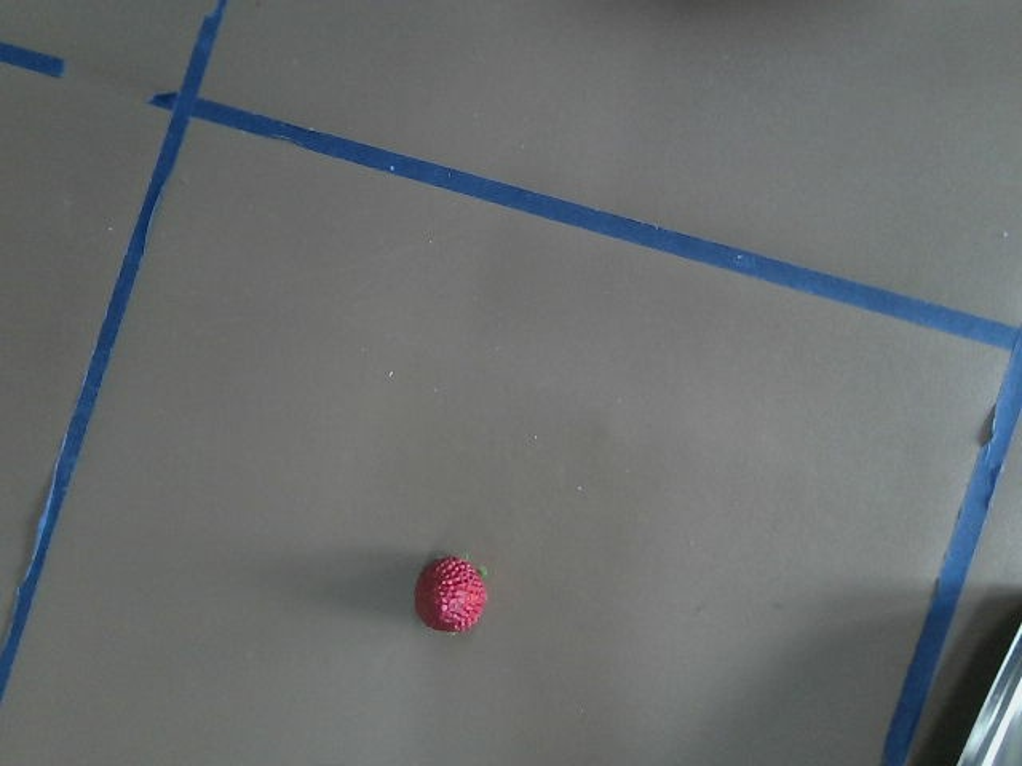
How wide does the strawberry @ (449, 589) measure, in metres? 0.030 m
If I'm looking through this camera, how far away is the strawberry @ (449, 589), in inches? 12.1 in
